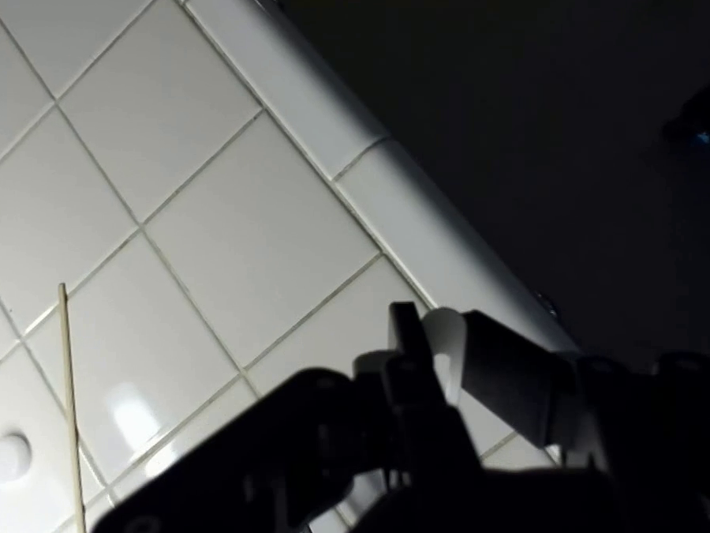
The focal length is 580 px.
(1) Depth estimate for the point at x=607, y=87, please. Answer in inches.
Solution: 45.2 inches.
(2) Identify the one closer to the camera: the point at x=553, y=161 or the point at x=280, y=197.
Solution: The point at x=280, y=197.
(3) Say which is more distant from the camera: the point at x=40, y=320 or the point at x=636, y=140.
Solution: The point at x=636, y=140.
